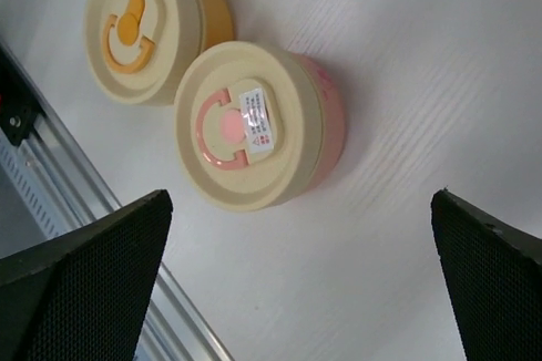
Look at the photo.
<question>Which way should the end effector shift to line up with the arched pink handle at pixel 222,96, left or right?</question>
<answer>left</answer>
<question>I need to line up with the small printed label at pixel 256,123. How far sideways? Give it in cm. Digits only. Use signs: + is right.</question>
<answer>-3.0</answer>
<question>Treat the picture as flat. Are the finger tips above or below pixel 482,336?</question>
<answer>Above</answer>
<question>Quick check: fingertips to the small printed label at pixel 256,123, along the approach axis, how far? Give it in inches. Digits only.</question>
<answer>4.2</answer>
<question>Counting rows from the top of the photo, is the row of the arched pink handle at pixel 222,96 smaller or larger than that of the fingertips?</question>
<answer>Smaller</answer>
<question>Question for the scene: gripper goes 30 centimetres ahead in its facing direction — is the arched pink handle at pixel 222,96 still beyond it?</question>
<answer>No</answer>
